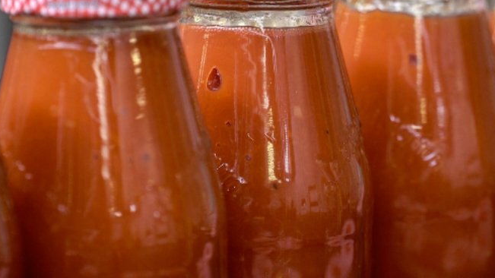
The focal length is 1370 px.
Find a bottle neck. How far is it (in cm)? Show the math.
Position in the image: (90, 25)
Edge pixels: (14, 26), (175, 23)
Size in the image = √((175 − 14)² + (26 − 23)²) = 161 px
True size ≈ 4.9 cm
Depth = focal length × true size ÷ size in the image = 1370 × 4.9 ÷ 161 = 41.7 cm
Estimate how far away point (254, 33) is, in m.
0.465
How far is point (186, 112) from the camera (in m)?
0.431
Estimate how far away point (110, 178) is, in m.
0.413
